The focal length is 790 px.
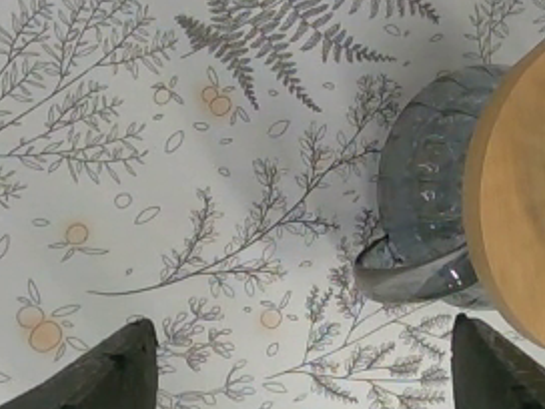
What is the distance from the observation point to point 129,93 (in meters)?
0.320

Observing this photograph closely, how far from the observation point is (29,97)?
1.013 ft

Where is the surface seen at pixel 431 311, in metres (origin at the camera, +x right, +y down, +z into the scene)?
(0.075, 0.051, 0.366)

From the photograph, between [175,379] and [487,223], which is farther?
[175,379]

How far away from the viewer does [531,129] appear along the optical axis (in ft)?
0.830

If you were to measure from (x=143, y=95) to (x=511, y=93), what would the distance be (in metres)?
0.147

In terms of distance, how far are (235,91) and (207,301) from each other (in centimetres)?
8.9

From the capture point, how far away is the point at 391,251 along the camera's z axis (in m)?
0.340

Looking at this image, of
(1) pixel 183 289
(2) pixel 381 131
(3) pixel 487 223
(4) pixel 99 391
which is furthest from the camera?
(2) pixel 381 131

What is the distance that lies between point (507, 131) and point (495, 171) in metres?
0.014

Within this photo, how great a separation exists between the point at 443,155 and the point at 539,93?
0.056 metres

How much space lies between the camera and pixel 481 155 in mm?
250

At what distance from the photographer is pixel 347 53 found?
0.347 metres

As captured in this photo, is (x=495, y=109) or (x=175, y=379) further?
(x=175, y=379)

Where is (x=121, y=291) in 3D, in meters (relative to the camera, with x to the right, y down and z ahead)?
(-0.061, 0.036, 0.322)

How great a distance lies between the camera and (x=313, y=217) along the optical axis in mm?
346

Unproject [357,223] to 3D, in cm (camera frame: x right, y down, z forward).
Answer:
(3.9, 0.9, 35.2)

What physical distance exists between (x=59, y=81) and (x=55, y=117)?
14mm

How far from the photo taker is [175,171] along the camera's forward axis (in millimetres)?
327

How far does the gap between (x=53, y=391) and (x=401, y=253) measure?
0.238 metres

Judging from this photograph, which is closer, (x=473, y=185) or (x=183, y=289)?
(x=473, y=185)

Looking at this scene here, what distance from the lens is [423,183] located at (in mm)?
306

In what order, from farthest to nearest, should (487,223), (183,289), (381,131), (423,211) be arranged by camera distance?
(381,131), (183,289), (423,211), (487,223)
